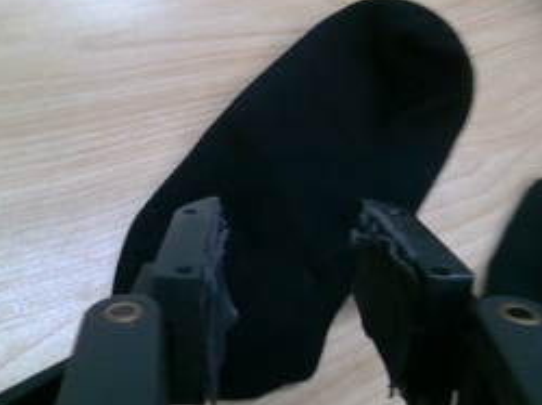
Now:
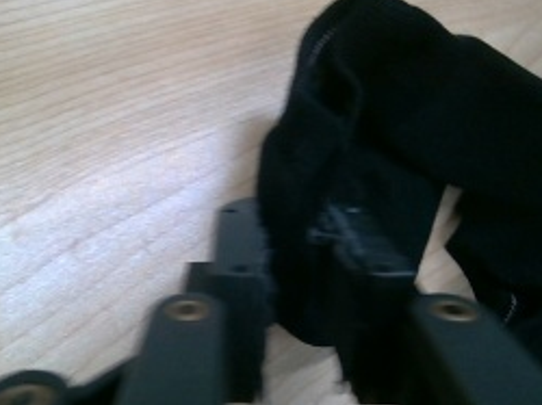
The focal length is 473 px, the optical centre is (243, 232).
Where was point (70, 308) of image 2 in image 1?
hidden
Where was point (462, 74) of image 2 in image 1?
moved
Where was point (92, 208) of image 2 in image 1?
hidden
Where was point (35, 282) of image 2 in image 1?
hidden
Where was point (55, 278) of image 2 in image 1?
hidden
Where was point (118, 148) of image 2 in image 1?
hidden
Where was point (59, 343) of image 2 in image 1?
hidden
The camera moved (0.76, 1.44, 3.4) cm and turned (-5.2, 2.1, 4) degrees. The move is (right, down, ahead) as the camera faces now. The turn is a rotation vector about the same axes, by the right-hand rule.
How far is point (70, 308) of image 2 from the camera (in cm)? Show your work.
Same point in image 1: hidden, so can't triangulate
Depth ~ 11.0 cm
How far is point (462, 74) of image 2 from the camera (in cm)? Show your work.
Same point in image 1: it moved, so can't triangulate
Depth ~ 12.1 cm
